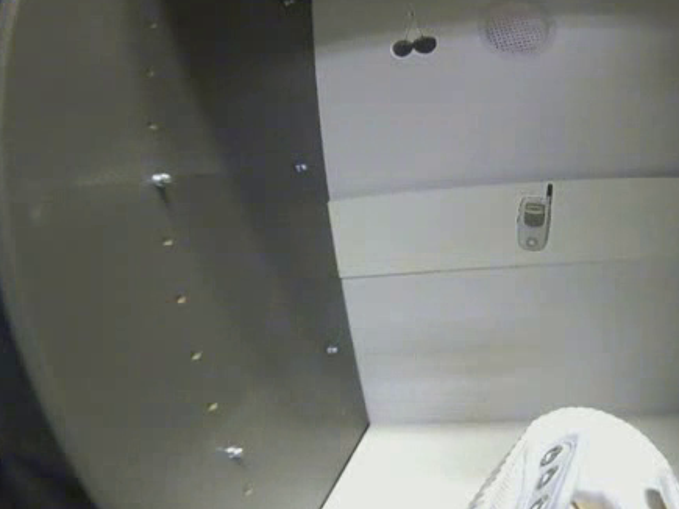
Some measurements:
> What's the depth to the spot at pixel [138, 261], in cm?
22.1 centimeters
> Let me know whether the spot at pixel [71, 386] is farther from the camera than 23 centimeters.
nope
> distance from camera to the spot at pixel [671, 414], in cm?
34.6 centimeters
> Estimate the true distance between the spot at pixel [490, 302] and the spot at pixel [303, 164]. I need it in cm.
19.2 centimeters
